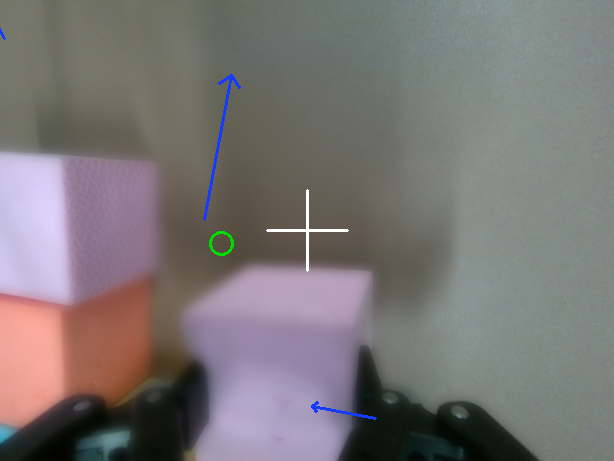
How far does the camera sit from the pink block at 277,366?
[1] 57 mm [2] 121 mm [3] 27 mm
[2] 121 mm
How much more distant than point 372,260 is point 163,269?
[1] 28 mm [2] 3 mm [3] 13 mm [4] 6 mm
[1] 28 mm
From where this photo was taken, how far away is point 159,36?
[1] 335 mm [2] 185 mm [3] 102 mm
[2] 185 mm
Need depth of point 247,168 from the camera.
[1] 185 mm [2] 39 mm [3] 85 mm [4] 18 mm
[1] 185 mm
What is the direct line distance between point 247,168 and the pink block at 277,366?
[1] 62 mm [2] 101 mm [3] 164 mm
[2] 101 mm
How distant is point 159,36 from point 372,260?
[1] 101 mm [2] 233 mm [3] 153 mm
[3] 153 mm
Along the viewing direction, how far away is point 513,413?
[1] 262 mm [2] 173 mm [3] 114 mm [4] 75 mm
[2] 173 mm
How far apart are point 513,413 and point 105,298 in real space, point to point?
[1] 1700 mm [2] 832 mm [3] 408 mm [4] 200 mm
[4] 200 mm
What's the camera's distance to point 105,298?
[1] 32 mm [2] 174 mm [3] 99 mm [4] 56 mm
[2] 174 mm
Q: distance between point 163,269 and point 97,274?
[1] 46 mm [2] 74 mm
[1] 46 mm
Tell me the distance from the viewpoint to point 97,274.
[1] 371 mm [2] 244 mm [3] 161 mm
[3] 161 mm
